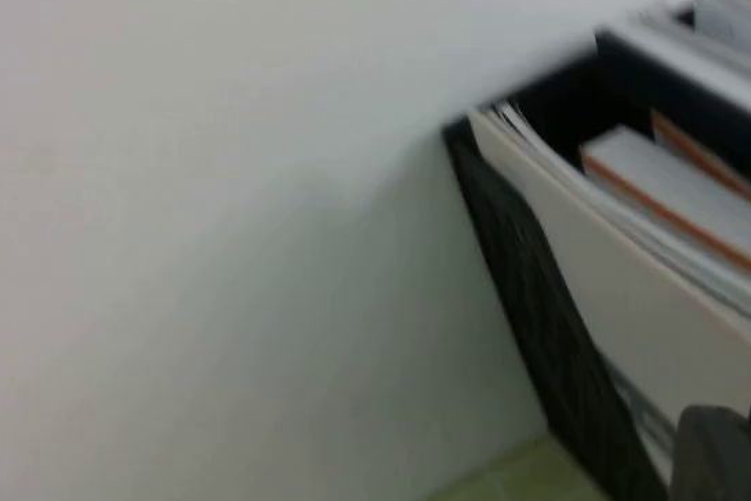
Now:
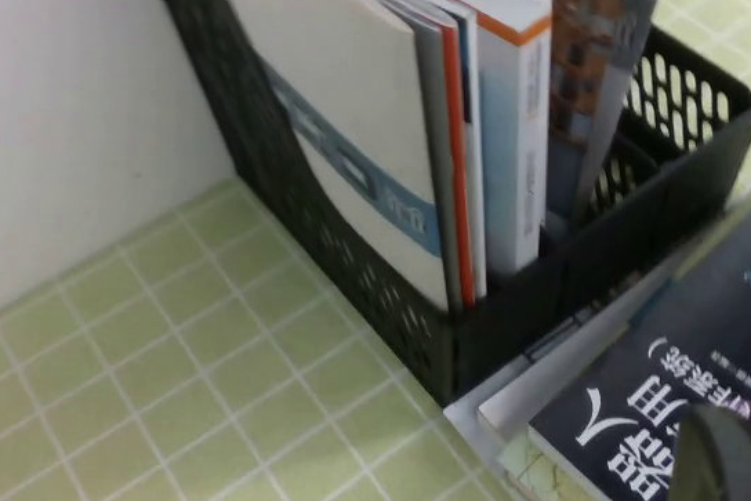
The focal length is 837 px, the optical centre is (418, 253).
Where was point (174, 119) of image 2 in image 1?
[491, 379]
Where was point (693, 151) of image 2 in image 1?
out of view
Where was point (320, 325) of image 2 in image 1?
out of view
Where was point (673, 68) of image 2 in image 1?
out of view
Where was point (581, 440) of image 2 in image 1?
out of view
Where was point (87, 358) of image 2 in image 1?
out of view
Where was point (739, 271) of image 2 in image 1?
out of view
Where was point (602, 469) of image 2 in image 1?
out of view
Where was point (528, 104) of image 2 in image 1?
out of view
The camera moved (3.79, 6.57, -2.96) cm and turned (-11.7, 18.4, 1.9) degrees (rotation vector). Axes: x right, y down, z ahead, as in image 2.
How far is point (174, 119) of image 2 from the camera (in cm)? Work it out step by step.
In image 1: (491, 379)
Lens distortion: small
Without the rotation = (491, 379) rotated by (11.7, -18.4, -1.9) degrees = (219, 209)
Disparity in y = 209 - 119 = 90 px
Pixels from centre = 209 - 253 = -44 px
Depth = (focal length * move down - pixels from centre * move ahead) / disparity = (837 * 6.57 - (-44) * (-2.96)) / 90 = (5499.09 - 130.24) / 90 = 5368.85 / 90 = 59.7 cm
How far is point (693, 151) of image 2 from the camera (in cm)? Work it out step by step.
In image 1: out of view, so can't triangulate
Estimated depth ≈ 49.7 cm
